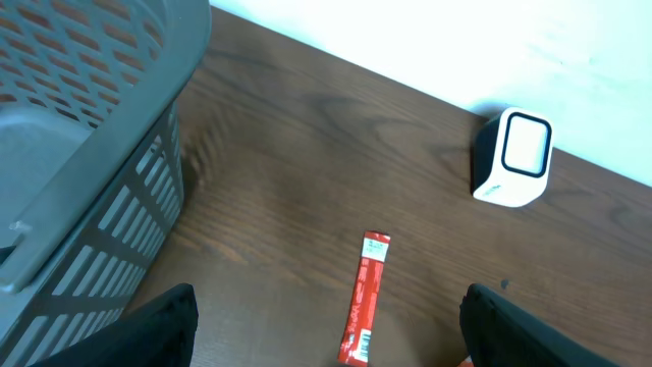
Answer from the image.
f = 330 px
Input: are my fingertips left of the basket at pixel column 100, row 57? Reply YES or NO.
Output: NO
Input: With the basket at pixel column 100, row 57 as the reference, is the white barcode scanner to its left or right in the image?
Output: Right
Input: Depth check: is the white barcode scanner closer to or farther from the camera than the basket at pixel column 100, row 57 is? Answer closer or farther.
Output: Farther
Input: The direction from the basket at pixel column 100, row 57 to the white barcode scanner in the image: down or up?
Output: Down
